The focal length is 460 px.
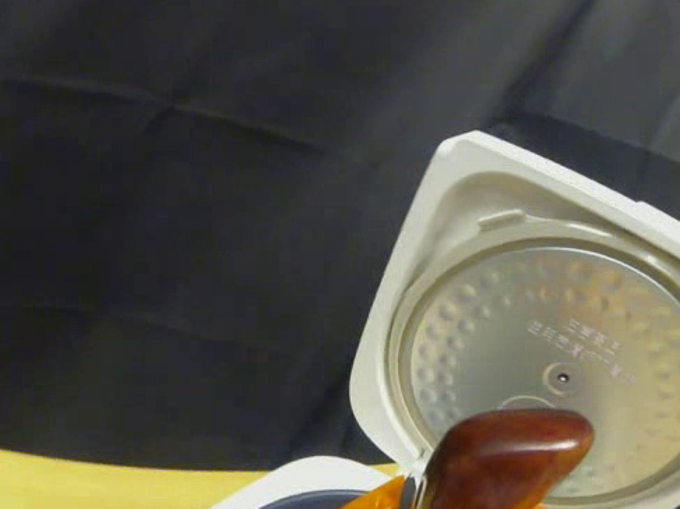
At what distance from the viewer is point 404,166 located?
753mm

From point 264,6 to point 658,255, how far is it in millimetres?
796

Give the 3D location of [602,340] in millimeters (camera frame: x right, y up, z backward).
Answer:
(126, -47, -185)

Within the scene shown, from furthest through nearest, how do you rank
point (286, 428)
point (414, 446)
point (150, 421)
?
point (150, 421)
point (286, 428)
point (414, 446)

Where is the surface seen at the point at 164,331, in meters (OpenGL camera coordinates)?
(-0.381, -0.172, -0.887)

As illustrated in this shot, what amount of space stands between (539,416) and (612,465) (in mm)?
199

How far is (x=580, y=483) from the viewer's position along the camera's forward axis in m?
0.205

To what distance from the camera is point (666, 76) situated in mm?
511

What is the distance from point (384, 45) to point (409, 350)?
66.6 centimetres

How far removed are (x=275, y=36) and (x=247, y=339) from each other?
25.46 inches

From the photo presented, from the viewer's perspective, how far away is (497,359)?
0.220 m

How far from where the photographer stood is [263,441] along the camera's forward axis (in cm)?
85.8

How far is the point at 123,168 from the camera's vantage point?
0.787 metres

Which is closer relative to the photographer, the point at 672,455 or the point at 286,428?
the point at 672,455

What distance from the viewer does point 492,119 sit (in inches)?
28.73

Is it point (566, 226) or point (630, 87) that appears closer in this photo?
point (566, 226)

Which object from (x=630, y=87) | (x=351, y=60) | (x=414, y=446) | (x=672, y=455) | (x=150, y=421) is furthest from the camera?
(x=150, y=421)

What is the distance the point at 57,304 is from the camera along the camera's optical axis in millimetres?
894

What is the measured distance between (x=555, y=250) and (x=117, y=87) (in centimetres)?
83.5

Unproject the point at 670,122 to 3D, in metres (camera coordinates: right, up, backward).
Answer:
(0.467, 0.241, -0.498)

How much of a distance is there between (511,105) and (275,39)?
0.449 m

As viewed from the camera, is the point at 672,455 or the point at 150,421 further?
the point at 150,421

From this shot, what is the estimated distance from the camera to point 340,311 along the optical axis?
2.630ft
